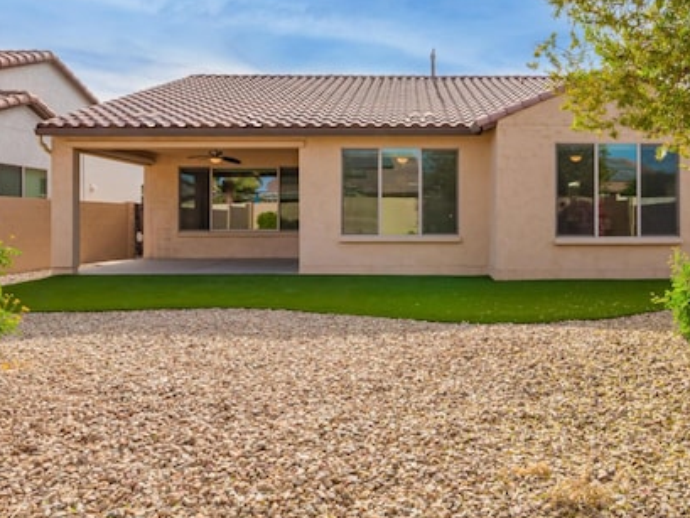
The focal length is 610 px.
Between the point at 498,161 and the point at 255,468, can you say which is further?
the point at 498,161

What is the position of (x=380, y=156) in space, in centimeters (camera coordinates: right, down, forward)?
(78, -222, 1307)

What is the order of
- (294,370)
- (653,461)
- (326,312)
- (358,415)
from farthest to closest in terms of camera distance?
1. (326,312)
2. (294,370)
3. (358,415)
4. (653,461)

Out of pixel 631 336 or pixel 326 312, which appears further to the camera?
pixel 326 312

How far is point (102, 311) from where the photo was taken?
9.48 meters

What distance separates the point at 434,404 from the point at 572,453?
1200mm

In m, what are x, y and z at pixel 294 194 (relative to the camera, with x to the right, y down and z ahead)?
(-1.43, -1.87, 17.85)

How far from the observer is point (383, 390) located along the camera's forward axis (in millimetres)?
5066

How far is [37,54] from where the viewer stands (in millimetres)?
20940

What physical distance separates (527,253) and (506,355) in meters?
6.59

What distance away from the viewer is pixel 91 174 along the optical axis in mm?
20644

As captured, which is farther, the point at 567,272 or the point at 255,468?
the point at 567,272

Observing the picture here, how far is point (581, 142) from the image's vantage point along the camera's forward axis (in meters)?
11.8

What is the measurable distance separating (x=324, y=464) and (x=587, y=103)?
181 inches

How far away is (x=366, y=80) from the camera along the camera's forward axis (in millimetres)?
19467

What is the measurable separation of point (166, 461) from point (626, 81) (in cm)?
510

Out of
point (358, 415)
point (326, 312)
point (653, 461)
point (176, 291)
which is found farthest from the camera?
point (176, 291)

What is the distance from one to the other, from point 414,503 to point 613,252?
10.4 metres

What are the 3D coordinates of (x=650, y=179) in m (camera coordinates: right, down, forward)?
(6.17, -1.60, 11.81)

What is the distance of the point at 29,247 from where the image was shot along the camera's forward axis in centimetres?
1518

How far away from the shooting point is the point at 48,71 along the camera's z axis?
2177 cm

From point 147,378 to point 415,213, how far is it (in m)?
8.51

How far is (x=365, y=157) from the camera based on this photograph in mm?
13142
